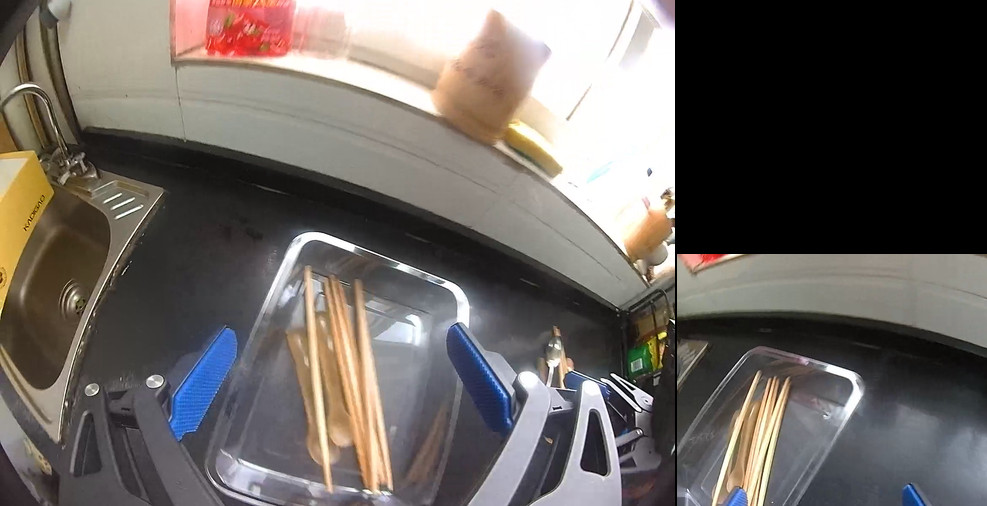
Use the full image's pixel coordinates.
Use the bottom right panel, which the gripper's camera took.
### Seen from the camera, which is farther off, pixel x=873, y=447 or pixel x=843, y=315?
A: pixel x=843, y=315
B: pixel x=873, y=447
A

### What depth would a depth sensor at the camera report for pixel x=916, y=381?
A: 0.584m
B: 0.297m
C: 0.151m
B

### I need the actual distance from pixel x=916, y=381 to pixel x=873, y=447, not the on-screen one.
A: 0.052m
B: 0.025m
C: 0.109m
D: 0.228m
C

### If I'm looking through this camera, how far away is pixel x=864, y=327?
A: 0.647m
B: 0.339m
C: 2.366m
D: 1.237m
B

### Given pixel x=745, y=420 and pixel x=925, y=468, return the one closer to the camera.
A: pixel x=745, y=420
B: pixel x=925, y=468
B

